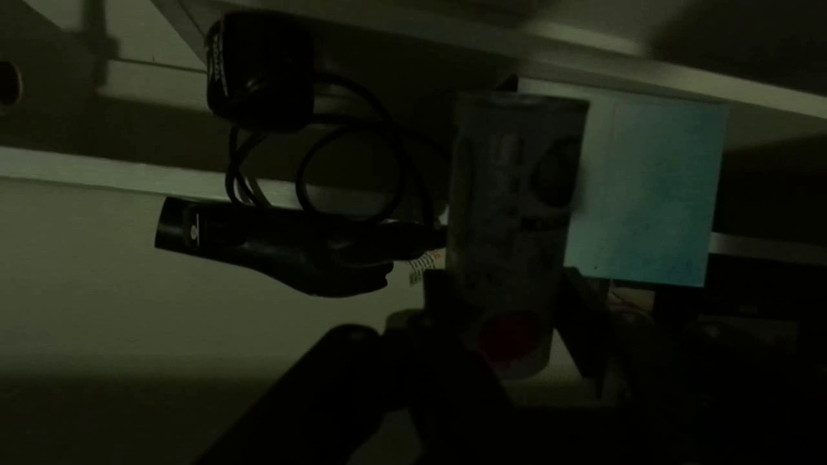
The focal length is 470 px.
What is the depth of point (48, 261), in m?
0.555
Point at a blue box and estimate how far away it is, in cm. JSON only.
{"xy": [656, 194], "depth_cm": 27.4}
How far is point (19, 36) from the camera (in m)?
0.382
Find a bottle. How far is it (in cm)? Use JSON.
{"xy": [510, 194], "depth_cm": 13.8}
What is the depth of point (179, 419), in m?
0.604
